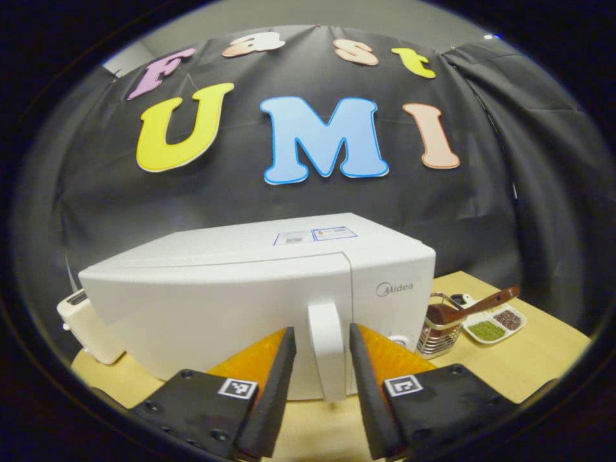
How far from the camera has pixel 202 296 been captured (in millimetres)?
140

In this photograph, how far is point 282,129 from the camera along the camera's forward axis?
19.79 inches

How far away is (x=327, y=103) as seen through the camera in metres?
0.51

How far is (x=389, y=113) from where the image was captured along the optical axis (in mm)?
538

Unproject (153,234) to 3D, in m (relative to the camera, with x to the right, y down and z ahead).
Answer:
(-0.462, 0.008, 0.486)

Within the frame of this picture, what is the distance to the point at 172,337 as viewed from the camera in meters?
0.15

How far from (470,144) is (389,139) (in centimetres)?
41.0

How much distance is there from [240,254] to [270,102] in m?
0.55

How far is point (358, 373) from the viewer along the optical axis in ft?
0.27

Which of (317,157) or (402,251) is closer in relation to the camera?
(402,251)

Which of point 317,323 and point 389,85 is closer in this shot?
point 317,323

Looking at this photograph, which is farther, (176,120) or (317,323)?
(176,120)

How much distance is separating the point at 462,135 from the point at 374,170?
492mm

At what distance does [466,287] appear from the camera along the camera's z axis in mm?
446

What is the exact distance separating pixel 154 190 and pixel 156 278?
490mm

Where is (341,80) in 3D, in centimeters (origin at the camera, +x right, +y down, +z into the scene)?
(10.1, -58.1, 51.0)

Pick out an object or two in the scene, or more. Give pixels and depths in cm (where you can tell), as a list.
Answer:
- brown wooden-handled utensil (477, 305): 19.5 cm
- wire basket (441, 330)
- white microwave oven (256, 289): 14.1 cm
- cream toaster (86, 324)

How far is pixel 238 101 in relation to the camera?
47.7 cm
